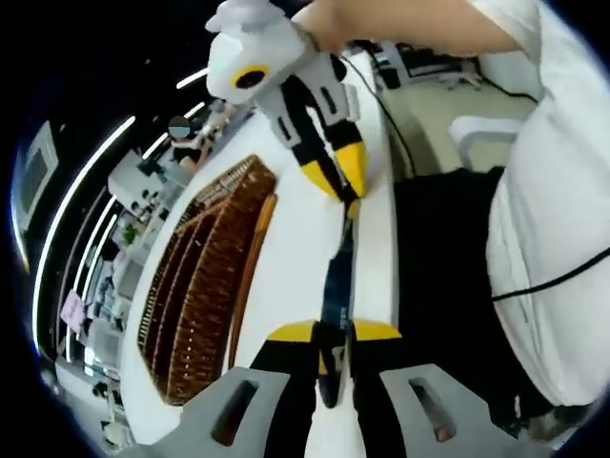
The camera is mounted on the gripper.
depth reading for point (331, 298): 0.136 m
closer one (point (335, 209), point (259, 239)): Point (335, 209)
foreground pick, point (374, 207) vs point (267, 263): Point (374, 207)
